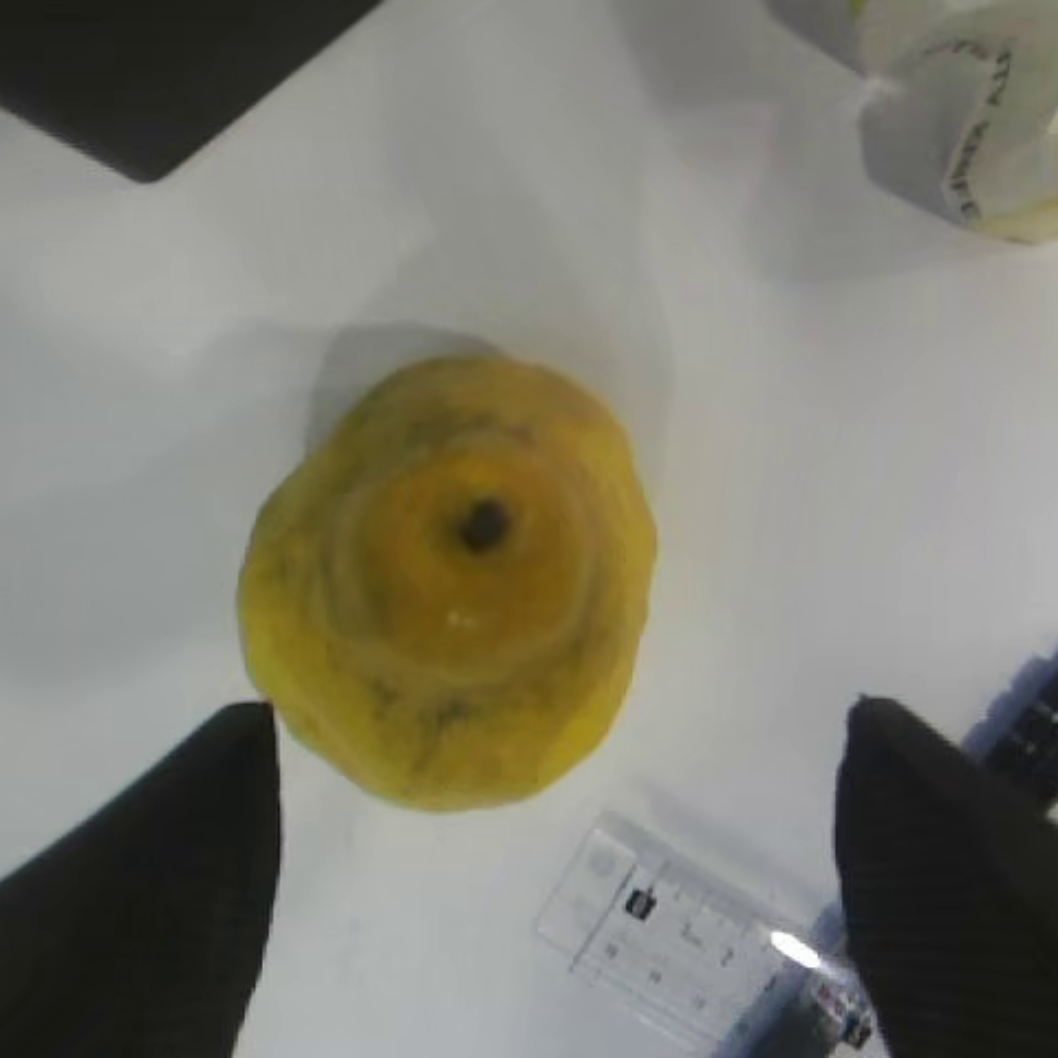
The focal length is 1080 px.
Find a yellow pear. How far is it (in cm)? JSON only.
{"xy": [446, 574], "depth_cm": 12.8}
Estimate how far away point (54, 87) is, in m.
0.150
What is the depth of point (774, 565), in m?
0.211
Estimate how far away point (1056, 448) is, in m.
0.210
